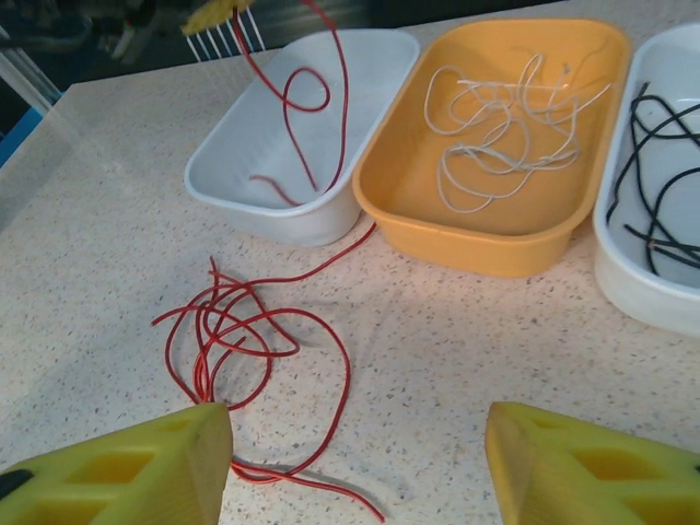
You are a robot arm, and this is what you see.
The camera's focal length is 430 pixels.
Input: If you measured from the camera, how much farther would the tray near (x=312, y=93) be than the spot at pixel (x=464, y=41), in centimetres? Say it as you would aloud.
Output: Nine centimetres
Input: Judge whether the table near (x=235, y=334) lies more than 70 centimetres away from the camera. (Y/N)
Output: N
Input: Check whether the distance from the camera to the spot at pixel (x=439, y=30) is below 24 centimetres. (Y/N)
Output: N
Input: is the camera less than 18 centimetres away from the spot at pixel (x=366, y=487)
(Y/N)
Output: N
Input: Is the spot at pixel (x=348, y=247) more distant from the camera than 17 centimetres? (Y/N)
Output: Y
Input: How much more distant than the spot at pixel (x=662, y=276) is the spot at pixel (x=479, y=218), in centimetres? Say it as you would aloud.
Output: Seven centimetres
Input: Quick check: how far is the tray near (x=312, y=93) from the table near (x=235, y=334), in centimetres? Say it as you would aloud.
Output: Thirty centimetres
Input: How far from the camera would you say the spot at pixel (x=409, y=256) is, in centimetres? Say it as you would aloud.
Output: Thirty-four centimetres
